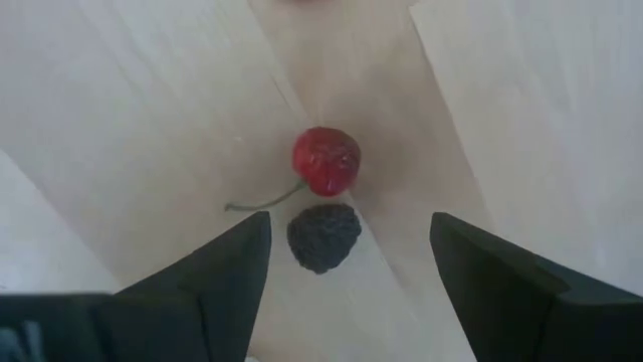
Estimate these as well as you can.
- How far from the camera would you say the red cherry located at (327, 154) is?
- 10.6cm
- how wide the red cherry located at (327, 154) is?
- 2.1cm
